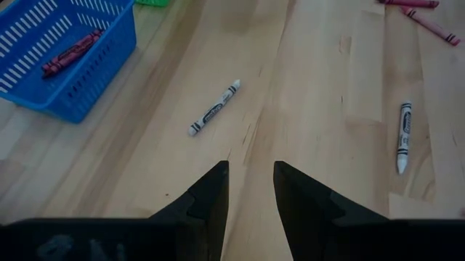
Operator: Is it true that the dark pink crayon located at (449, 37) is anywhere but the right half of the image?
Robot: No.
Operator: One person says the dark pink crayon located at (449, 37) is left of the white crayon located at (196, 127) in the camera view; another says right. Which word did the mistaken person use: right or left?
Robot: Left.
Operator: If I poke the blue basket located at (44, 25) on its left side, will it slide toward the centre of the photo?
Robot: Yes.
